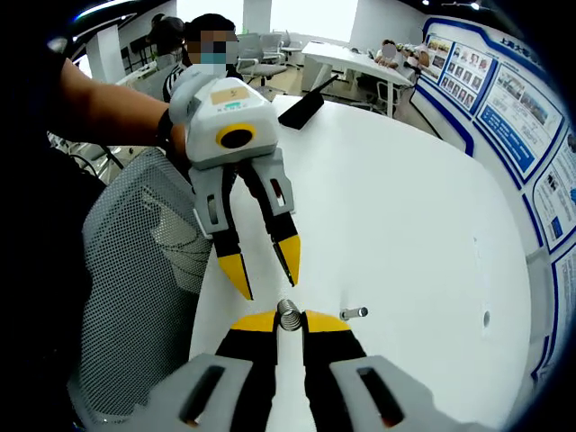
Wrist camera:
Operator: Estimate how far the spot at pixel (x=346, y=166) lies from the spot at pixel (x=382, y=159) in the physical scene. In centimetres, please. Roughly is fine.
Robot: 12 cm
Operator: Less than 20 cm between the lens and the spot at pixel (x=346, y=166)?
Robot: no
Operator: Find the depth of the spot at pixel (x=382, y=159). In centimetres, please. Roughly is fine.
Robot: 41 cm
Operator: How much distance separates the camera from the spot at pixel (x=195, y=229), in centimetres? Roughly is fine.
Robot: 27 cm
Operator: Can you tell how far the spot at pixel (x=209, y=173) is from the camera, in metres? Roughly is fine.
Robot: 0.15 m
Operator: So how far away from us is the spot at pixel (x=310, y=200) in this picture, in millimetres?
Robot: 325 mm
